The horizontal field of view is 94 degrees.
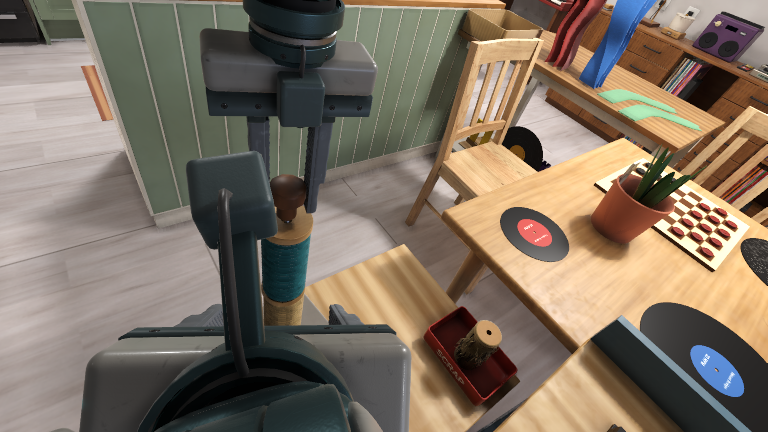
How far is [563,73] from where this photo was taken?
158.0 centimetres

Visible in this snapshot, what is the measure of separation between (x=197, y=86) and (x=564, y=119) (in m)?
3.063

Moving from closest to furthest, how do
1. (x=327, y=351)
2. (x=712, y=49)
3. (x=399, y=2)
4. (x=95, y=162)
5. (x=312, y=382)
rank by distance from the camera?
(x=312, y=382), (x=327, y=351), (x=399, y=2), (x=95, y=162), (x=712, y=49)

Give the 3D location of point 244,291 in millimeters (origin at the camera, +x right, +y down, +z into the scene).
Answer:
(-45, 25, 116)

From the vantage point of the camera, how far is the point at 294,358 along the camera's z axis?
0.381ft

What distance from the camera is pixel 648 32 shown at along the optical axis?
2.605 metres

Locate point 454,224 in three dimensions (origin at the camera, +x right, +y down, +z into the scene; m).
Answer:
(0.166, 0.020, 0.843)

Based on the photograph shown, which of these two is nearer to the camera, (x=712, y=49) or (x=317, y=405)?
(x=317, y=405)

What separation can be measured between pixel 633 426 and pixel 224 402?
64.2 cm

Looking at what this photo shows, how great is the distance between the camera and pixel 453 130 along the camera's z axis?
142.4 centimetres

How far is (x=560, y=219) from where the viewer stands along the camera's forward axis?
936 millimetres

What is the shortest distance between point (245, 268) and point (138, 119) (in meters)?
1.316

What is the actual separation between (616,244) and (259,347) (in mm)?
1022

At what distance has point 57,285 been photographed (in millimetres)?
1263

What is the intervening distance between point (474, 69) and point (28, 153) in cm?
199.6

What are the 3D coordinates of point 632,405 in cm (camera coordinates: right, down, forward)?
(38.1, 29.0, 54.8)

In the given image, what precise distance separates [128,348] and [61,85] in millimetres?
2665

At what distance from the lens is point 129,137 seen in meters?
1.173

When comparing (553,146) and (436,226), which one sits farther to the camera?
(553,146)

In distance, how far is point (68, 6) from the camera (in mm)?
2201

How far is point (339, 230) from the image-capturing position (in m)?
1.728

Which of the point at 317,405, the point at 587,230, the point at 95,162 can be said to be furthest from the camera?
the point at 95,162

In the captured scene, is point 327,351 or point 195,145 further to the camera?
point 195,145
